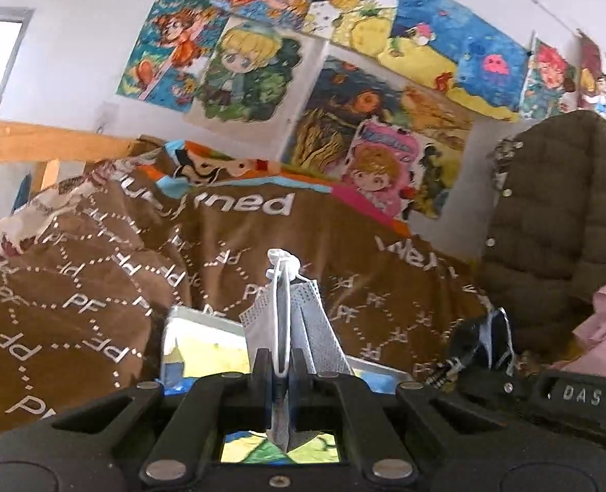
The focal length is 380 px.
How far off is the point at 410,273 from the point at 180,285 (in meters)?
0.42

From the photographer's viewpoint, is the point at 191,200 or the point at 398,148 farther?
the point at 398,148

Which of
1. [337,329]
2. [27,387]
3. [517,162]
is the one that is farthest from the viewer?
[517,162]

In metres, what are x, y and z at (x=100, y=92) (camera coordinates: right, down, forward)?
(-0.602, -0.475, 0.986)

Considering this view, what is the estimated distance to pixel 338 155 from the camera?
1081mm

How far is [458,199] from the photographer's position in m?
1.14

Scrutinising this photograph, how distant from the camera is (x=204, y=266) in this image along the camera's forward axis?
51.5 centimetres

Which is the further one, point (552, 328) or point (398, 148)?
point (398, 148)

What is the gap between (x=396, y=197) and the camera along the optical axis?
1114 mm

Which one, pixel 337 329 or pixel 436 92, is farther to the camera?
pixel 436 92

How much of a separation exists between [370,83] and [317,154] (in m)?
0.27

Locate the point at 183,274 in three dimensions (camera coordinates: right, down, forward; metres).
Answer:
(-0.150, 0.036, 0.470)

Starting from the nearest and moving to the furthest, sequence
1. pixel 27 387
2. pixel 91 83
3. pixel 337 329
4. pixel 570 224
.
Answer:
pixel 27 387
pixel 337 329
pixel 570 224
pixel 91 83

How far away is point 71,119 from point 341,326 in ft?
3.35

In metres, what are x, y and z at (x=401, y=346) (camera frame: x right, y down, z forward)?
(0.153, 0.153, 0.570)

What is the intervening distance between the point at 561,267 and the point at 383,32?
820mm

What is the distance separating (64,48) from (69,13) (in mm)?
134

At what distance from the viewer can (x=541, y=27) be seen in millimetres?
1053

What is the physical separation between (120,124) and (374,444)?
3.813ft

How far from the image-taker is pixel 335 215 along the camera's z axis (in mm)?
701

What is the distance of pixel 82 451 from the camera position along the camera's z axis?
0.06 metres

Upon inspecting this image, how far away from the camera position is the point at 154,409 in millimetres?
82

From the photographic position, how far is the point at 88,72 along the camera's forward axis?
0.97 meters
